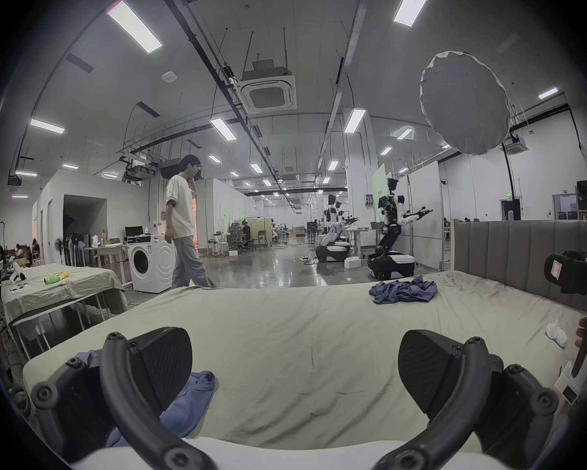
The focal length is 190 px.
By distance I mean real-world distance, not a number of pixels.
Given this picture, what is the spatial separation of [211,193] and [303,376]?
24.242 feet

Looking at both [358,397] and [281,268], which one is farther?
[281,268]

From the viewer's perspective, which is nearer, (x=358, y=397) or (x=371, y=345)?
(x=358, y=397)

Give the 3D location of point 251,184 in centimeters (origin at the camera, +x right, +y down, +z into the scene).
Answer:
(-185.1, -224.0, 787.6)

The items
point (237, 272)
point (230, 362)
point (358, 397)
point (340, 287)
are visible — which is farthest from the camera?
point (237, 272)

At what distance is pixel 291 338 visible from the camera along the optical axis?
1.698ft

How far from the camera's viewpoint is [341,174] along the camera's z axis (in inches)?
293.66

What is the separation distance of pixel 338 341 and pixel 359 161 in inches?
264.84

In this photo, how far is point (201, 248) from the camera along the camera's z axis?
22.253 ft

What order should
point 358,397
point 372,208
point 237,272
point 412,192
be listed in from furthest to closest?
point 372,208
point 237,272
point 412,192
point 358,397

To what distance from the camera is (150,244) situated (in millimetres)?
2078

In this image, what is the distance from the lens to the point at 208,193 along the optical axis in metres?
6.71

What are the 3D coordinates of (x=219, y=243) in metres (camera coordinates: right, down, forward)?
(-2.659, 0.282, 6.366)

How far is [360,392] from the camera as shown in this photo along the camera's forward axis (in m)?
0.27

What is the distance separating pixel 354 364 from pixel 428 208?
321.6 cm

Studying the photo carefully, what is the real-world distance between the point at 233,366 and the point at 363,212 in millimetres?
6331

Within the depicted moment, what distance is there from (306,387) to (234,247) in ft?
21.86

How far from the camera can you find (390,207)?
2.54 metres

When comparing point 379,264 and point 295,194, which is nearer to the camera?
point 379,264

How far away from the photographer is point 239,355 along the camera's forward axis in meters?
0.42

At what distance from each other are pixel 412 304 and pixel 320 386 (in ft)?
1.85

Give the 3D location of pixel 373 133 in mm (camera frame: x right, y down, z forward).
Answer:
(3114, -4021, 6193)

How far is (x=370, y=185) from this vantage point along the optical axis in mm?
6007
